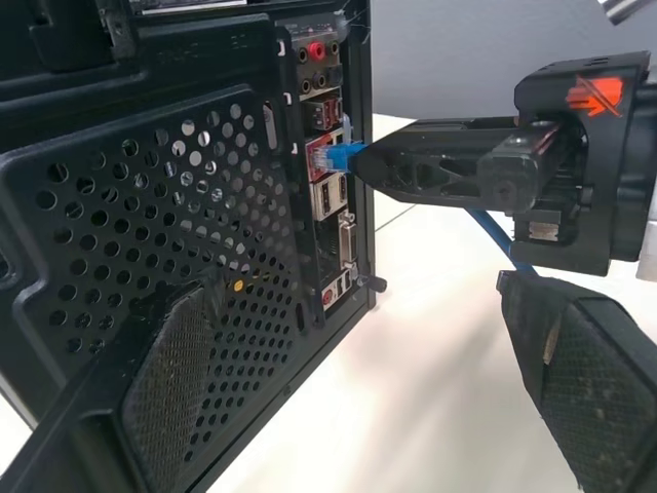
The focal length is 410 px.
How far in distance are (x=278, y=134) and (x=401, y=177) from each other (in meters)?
0.056

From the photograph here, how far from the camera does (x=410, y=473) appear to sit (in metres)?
0.190

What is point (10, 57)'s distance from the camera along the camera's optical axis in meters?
0.093

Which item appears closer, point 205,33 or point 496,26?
point 205,33

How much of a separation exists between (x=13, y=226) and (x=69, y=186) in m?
0.016

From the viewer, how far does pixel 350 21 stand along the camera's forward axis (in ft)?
0.620

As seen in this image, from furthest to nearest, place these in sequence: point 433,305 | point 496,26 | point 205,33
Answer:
point 496,26, point 433,305, point 205,33

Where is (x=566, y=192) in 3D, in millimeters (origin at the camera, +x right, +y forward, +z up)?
(70, 118, 17)

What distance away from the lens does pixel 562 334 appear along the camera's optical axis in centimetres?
7.4

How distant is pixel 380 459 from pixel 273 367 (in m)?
0.070

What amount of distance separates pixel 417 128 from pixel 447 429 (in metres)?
0.150

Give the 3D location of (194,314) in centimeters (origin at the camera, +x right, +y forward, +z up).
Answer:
(-2.8, 8.3, -1.3)

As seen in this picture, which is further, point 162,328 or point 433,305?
point 433,305

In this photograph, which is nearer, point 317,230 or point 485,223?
point 485,223

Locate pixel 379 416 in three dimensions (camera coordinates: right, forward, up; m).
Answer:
(0.027, 0.218, -0.090)

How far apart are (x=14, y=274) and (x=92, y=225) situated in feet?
0.074

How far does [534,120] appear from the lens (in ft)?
0.390

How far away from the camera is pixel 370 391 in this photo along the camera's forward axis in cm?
23.2

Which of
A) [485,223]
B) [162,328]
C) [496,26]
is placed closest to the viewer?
[162,328]

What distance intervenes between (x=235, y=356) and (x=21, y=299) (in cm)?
9.6

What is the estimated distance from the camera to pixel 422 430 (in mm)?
207

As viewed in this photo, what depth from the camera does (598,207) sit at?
11.3 cm

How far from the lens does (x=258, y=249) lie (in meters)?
0.178
